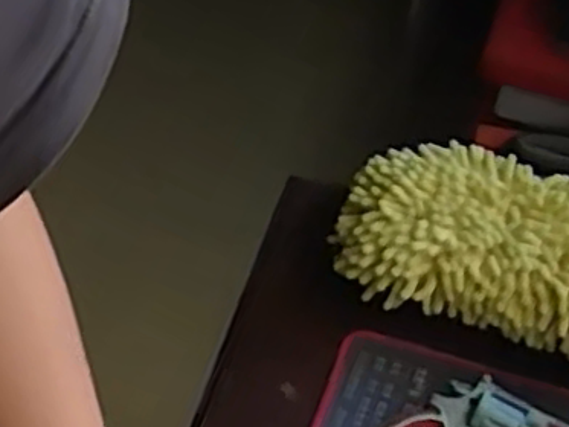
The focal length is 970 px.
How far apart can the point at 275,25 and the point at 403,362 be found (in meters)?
1.053

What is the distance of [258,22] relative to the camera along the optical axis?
5.545ft

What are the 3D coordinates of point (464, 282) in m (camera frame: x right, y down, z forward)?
(0.128, 0.050, 0.697)

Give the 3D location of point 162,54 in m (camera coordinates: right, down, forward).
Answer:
(-0.221, -0.288, 1.760)

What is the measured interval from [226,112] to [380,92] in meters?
0.318

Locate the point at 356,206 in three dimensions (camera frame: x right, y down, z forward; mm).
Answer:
(56, -5, 757)

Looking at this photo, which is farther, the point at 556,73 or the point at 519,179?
the point at 556,73

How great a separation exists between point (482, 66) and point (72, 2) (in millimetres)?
1085

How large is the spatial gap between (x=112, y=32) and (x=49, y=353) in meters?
0.113

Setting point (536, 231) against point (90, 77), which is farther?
point (536, 231)

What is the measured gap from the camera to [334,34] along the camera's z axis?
5.273ft

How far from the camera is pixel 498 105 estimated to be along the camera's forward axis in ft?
4.312

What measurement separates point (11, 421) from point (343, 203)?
1.525 ft

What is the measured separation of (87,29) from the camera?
0.315 m

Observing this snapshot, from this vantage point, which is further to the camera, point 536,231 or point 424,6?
point 424,6

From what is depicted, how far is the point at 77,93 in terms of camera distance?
1.037ft

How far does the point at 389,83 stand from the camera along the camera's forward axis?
1.511 metres

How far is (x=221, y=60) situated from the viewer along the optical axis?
1733 mm

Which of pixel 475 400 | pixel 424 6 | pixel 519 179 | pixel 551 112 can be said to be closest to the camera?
pixel 475 400

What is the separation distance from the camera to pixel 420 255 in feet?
2.313

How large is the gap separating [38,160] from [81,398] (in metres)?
0.092

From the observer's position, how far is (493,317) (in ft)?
2.305

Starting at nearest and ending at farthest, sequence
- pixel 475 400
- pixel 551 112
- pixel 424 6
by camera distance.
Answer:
pixel 475 400, pixel 551 112, pixel 424 6
